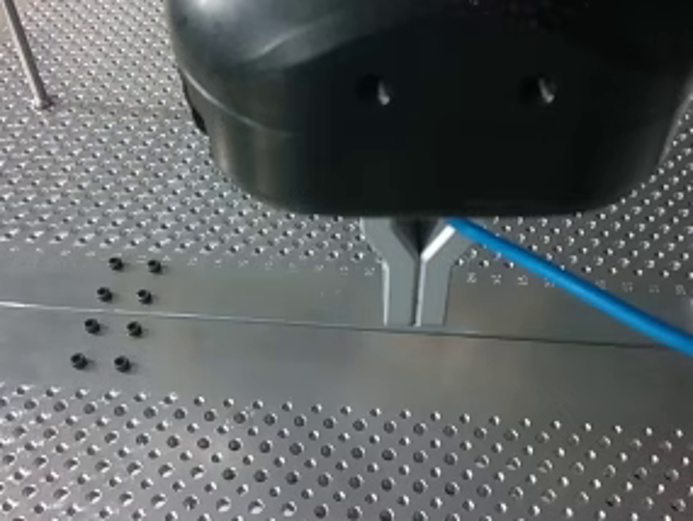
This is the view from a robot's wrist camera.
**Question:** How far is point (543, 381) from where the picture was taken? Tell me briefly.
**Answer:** 512 millimetres, roughly.

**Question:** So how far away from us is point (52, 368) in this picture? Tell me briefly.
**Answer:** 516 millimetres or so.

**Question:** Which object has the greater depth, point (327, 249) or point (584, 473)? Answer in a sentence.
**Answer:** Point (327, 249) sits farther back.

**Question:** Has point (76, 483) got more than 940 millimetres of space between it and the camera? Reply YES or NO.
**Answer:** NO

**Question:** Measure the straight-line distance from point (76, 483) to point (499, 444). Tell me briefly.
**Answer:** Straight line: 269 millimetres.

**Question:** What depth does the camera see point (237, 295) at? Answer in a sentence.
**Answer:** It's about 560 millimetres away.

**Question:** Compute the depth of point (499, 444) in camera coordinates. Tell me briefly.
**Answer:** Maybe 480 millimetres.

